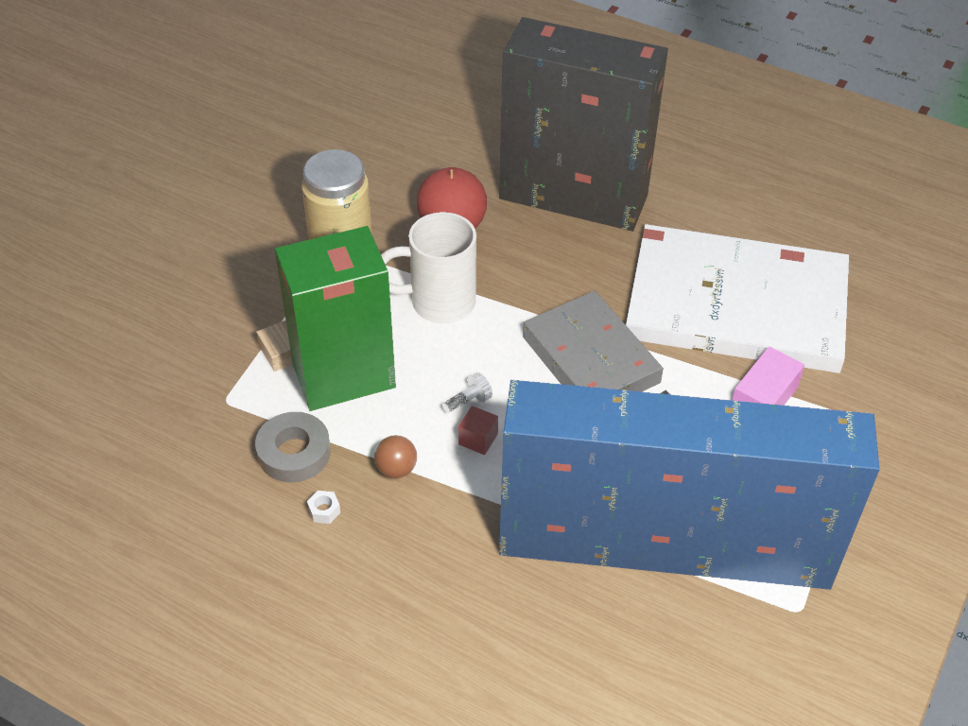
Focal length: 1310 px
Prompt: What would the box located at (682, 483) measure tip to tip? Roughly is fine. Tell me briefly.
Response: 0.3 m end to end.

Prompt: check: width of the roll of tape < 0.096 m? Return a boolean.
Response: True

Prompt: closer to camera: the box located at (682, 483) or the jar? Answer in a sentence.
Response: That would be the box.

